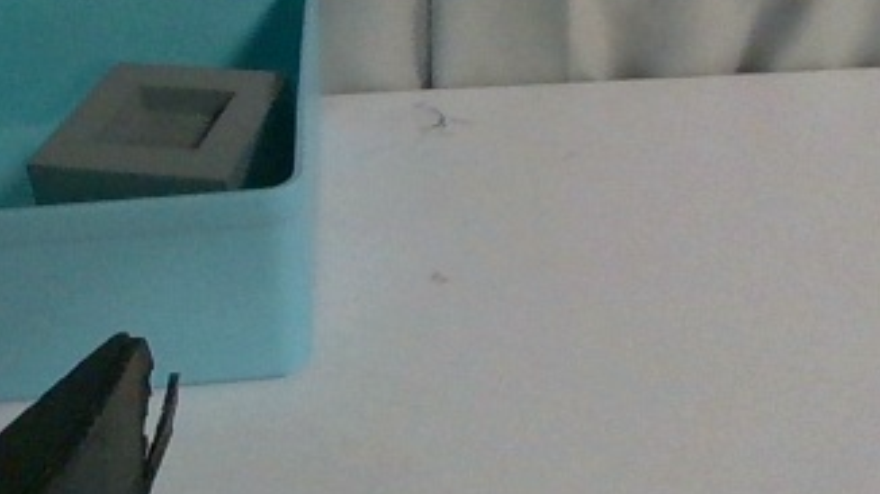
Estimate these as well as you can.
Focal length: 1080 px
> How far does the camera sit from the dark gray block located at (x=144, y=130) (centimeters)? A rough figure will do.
49
